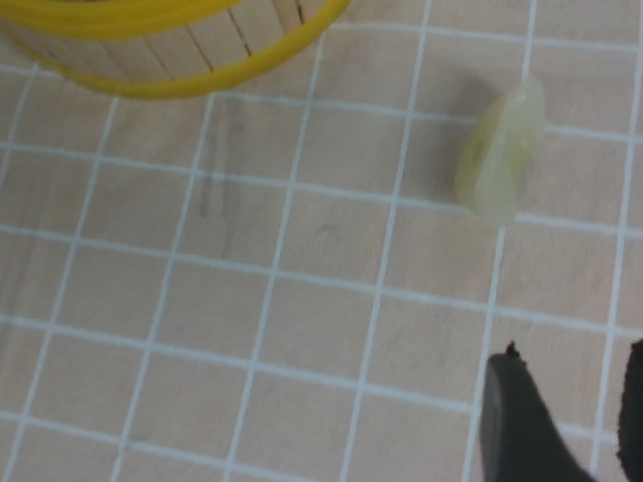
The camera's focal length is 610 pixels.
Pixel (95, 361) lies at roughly 28.0cm from the camera.
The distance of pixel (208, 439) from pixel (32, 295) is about 11.1cm.
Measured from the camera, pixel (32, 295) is 29.2cm away.
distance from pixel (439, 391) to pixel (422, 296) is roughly 4.1cm
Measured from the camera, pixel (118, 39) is 26.2cm away.
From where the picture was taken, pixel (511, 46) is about 28.8cm away.
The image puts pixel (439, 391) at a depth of 25.8cm.
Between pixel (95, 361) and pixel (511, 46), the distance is 24.3cm.
